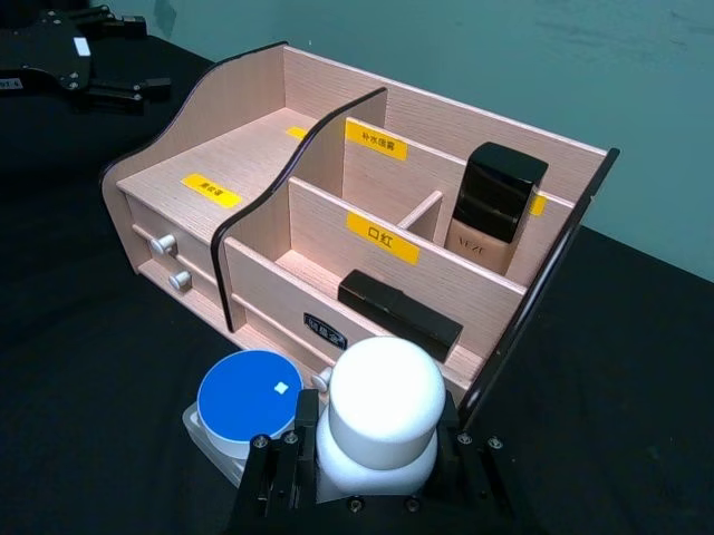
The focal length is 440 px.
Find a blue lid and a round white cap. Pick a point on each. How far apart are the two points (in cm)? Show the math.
Blue lid: pixel (249, 392), depth ≈ 22.5 cm
Round white cap: pixel (387, 392), depth ≈ 12.4 cm
Offset in the image plane ≈ 6.9 cm
Depth offset = 22.5 - 12.4 = 10.1 cm
Total distance = √(offset in the image plane² + depth offset²) = √(6.9² + 10.1²) = 12.2 cm
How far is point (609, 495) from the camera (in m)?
0.250
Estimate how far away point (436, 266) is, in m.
0.242
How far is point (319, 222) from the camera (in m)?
0.282
